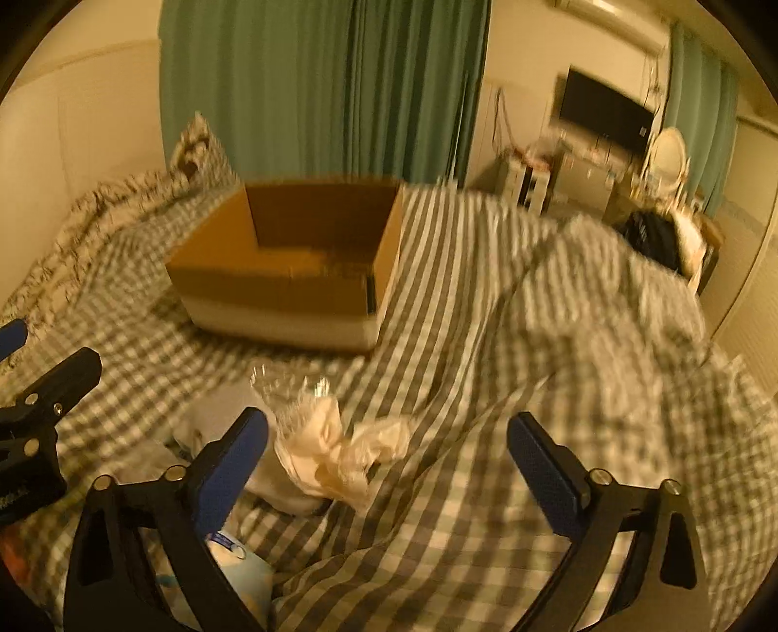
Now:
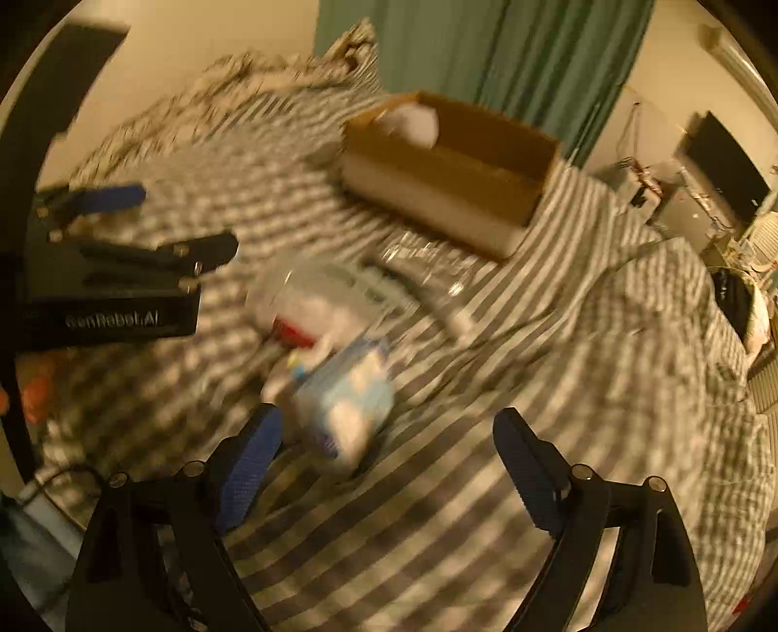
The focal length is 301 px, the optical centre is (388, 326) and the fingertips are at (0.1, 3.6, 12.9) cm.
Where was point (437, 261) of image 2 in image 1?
[296, 387]
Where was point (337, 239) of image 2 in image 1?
[198, 394]
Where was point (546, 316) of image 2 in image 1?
[430, 400]
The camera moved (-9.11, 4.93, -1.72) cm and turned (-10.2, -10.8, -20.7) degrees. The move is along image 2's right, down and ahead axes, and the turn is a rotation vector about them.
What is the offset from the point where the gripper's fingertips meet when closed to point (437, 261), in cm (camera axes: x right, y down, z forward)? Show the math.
Match in image 1: (296, 387)
Lens distortion: too large to triangulate
Estimated depth ≈ 29.2 cm
Right of the camera ≈ 4.9 cm
Down from the camera ≈ -6.5 cm
Offset = (right, down, depth) − fingertips = (4.9, -6.5, 29.2) − (0.1, 3.6, 12.9) = (4.8, -10.1, 16.3) cm
Would closing now pinch that exact spot? no
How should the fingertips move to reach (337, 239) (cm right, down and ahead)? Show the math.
Match in image 1: (198, 394)
Lens distortion: too large to triangulate
Estimated depth ≈ 31.0 cm
Right of the camera ≈ -5.5 cm
Down from the camera ≈ -9.3 cm
Offset = (right, down, depth) − fingertips = (-5.5, -9.3, 31.0) − (0.1, 3.6, 12.9) = (-5.6, -12.9, 18.1) cm
Would closing now pinch that exact spot? no
